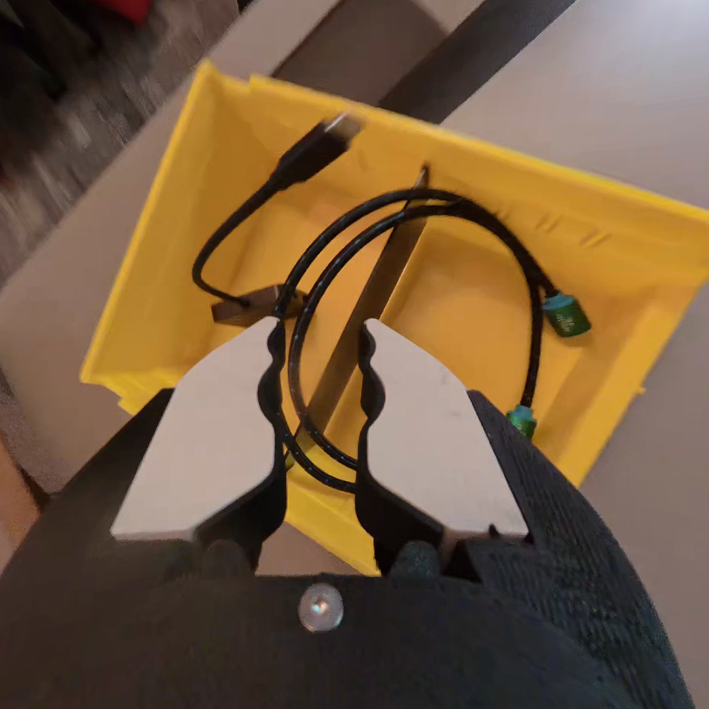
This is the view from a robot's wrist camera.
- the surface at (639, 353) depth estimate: 21.3 centimetres.
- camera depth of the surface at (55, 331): 36.5 centimetres.
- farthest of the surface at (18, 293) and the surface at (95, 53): The surface at (95, 53).
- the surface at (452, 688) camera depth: 4.5 centimetres.
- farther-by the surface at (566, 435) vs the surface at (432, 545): 16.4 centimetres.
